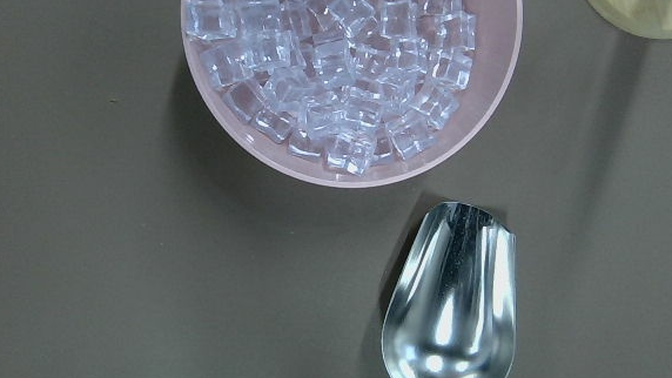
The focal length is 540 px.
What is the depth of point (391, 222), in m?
0.422
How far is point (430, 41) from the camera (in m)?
0.371
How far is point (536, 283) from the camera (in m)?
0.430
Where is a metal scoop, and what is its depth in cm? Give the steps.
Position in the image: (447, 337)
Edges: (383, 325), (515, 325)
Apparent span = 515 − 383 = 132 px
Real span ≈ 9.7 cm
Depth = focal length × real span ÷ apparent span = 540 × 9.7 ÷ 132 = 39.7 cm
